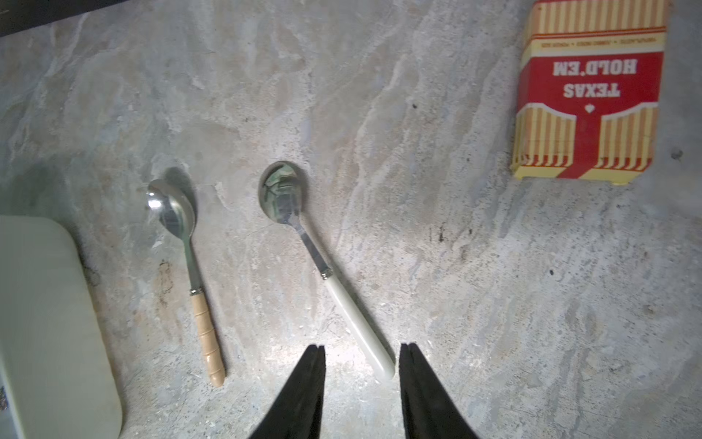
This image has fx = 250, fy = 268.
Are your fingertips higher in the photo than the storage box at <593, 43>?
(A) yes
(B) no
(B) no

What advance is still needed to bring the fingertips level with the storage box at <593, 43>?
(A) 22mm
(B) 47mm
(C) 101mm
(C) 101mm

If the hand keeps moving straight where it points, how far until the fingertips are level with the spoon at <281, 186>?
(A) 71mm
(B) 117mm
(B) 117mm

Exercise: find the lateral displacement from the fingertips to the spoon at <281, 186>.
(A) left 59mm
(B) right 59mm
(A) left 59mm

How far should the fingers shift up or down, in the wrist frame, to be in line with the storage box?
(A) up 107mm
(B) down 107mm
(A) up 107mm

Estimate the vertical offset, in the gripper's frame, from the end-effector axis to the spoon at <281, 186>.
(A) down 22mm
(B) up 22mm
(B) up 22mm

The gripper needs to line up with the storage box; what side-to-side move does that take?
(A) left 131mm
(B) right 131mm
(B) right 131mm

